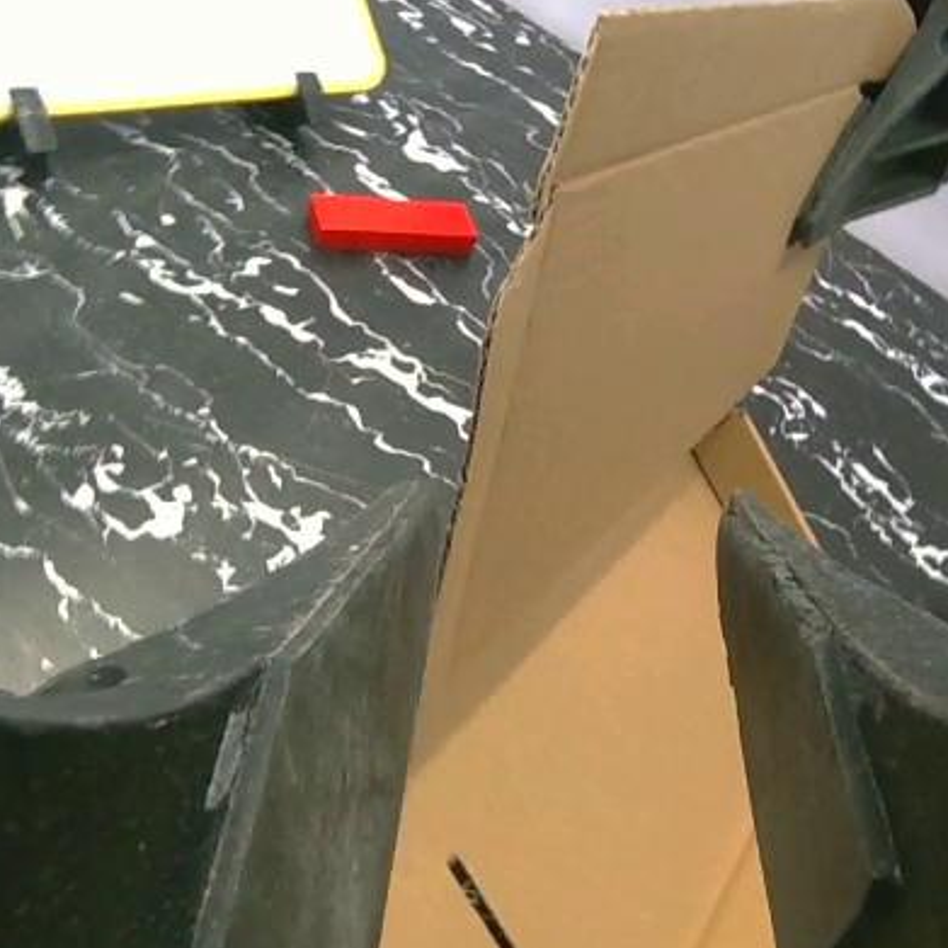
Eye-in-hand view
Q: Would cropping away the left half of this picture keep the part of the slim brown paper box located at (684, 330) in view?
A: yes
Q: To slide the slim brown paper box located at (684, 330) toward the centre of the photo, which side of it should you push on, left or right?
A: right
